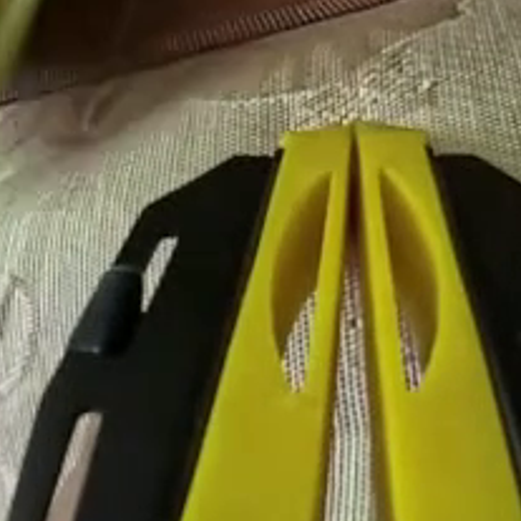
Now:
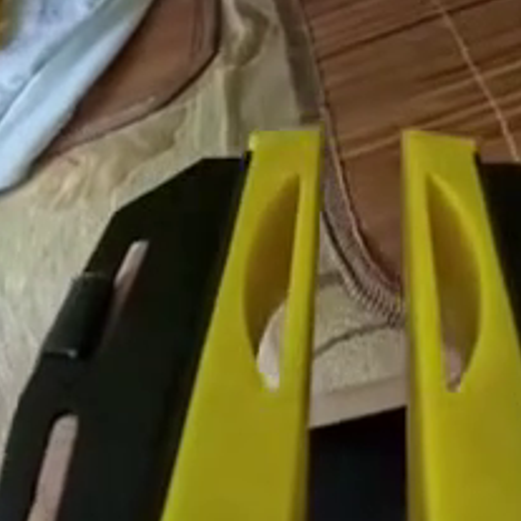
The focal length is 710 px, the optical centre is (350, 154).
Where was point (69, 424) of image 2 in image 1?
on the gripper
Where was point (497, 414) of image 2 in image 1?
moved
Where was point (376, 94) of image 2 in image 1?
out of view
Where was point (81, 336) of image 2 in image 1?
on the gripper
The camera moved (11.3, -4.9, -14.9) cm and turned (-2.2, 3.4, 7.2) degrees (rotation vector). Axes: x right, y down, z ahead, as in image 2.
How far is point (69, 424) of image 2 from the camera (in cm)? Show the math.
In image 1: it moves with the camera, so can't triangulate
Depth ≈ 7.2 cm
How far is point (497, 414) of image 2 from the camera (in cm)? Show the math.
In image 1: it moved, so can't triangulate
Depth ≈ 7.5 cm
